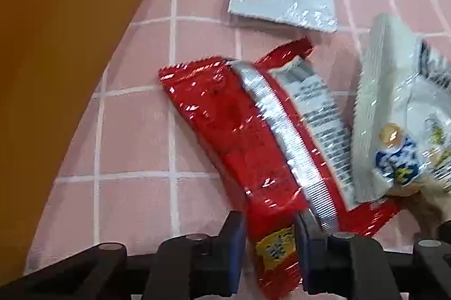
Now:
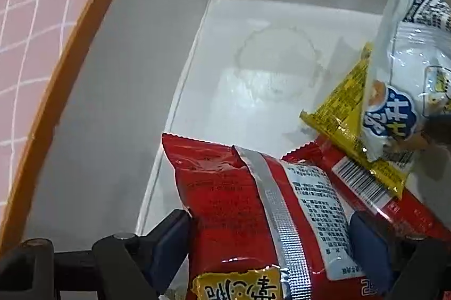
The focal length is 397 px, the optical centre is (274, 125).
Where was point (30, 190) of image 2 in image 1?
out of view
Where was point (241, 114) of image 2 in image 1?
out of view
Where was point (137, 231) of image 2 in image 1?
out of view
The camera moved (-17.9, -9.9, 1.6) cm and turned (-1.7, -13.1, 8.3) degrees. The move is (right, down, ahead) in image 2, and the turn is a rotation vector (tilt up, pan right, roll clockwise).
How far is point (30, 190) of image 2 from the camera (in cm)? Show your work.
Match in image 1: out of view, so can't triangulate
Estimated depth ~ 12.0 cm
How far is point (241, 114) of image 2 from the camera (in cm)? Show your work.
Match in image 1: out of view, so can't triangulate
Estimated depth ~ 24.4 cm
